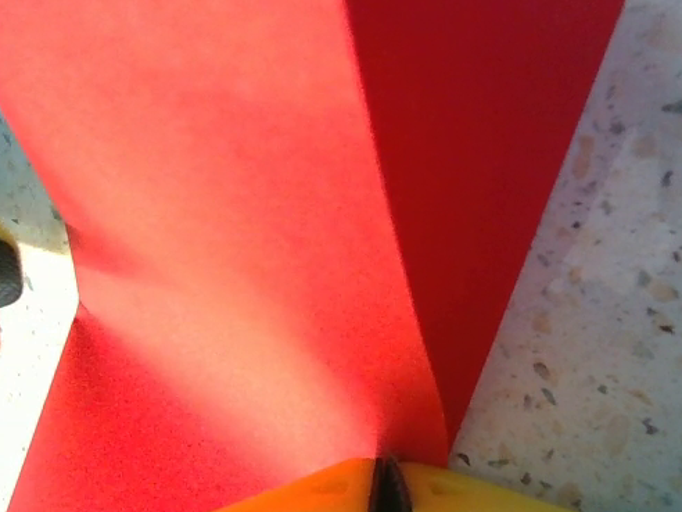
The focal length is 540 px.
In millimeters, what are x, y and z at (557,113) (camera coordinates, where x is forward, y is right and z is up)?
(63, 26, 17)

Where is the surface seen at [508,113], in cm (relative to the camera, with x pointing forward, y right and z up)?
(6.5, 2.0, 1.7)

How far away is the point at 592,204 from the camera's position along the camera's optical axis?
6.4cm

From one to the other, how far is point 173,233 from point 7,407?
4.39 inches

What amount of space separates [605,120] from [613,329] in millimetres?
25

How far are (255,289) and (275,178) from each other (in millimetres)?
21

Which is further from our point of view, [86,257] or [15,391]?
[15,391]

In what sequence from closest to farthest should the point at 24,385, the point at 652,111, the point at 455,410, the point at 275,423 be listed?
the point at 652,111 → the point at 455,410 → the point at 275,423 → the point at 24,385

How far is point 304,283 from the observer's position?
88 millimetres

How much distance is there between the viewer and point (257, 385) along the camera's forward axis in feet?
0.340

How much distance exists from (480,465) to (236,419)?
0.171 ft

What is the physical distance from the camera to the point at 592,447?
6.9cm

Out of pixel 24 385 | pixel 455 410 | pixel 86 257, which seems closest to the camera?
pixel 455 410

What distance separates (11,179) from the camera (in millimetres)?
142

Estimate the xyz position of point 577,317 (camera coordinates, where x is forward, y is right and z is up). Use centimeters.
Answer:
(6.7, 3.0, -0.8)

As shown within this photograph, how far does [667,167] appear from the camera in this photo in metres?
0.059

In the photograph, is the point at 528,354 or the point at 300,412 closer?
the point at 528,354

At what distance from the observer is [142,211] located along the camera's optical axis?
4.34 inches

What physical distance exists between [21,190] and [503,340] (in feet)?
0.410

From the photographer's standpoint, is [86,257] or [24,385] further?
[24,385]

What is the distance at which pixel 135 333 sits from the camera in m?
0.125

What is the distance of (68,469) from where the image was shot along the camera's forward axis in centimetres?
15.0

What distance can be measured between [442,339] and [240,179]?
4.1cm
